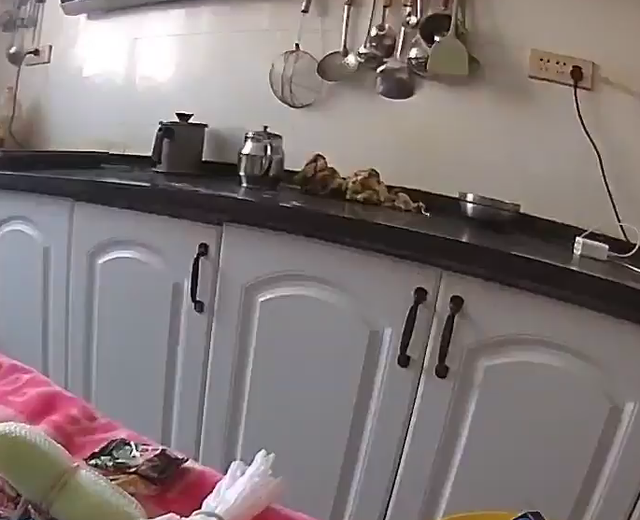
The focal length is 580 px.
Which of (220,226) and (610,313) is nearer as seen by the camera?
(610,313)

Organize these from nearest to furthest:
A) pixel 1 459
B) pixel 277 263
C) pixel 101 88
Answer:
pixel 1 459 → pixel 277 263 → pixel 101 88

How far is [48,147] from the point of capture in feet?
6.53

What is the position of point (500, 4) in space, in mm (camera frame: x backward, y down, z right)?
(-1300, -656, 456)

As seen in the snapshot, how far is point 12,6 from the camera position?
2024 millimetres

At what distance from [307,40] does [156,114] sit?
0.56 m

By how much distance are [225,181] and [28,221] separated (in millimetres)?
484

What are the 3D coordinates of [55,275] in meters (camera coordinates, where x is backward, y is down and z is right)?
(-1.226, 0.020, -0.602)

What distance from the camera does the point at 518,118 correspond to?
1.31 metres

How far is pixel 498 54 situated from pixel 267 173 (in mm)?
642

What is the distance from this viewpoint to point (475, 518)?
0.53 m

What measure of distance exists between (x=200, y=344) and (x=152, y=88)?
105.1cm

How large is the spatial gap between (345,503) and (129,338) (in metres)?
0.56

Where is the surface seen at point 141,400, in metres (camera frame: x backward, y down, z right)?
(-1.147, 0.290, -0.376)

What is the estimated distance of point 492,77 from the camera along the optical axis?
1327 millimetres

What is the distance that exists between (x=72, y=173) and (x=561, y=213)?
1.15 m

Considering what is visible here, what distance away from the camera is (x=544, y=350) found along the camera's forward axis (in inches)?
31.27

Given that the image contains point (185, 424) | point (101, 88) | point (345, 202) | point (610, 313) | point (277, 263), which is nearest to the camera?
point (610, 313)

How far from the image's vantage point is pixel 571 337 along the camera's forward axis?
77.5 centimetres

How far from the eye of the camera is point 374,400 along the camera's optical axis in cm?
91.9

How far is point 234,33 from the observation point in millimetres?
1615

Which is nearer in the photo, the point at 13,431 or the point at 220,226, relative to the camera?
the point at 13,431

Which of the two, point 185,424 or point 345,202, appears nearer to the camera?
point 185,424
